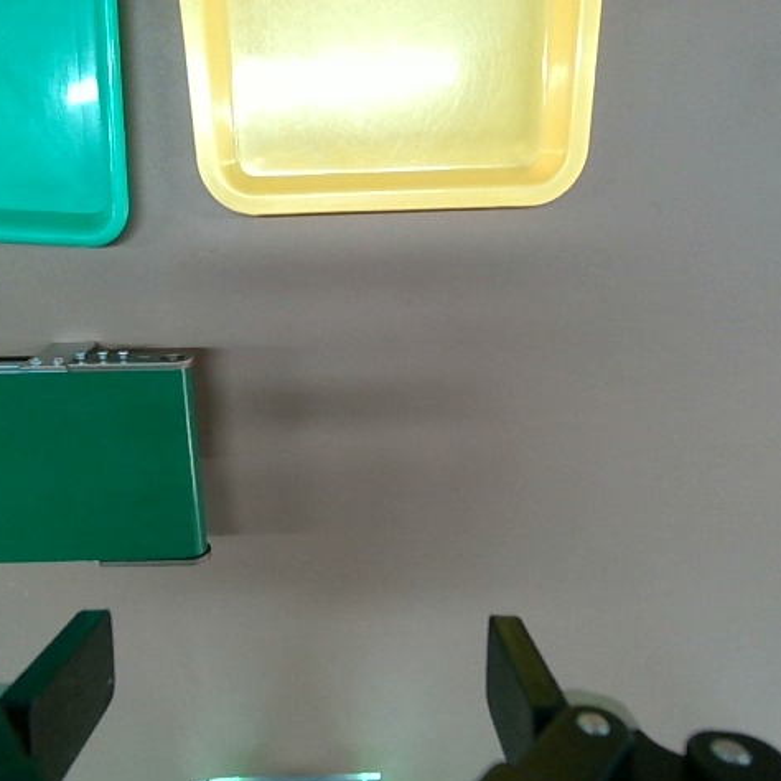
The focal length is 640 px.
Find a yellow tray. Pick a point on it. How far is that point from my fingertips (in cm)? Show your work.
Where the fingertips would meet: pixel (306, 630), depth ≈ 16.4 cm
Yellow tray: pixel (335, 106), depth ≈ 43.9 cm
Forward = object depth − fingertip depth = 43.9 − 16.4 = 27.5 cm
Right of the fingertips ≈ 0.2 cm
Down from the fingertips ≈ -26.2 cm
Distance = √(forward² + right² + down²) = √(27.5² + 0.2² + (-26.2)²) = 38.0 cm
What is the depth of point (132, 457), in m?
0.453
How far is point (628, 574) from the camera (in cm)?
58.3
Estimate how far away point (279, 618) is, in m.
0.588
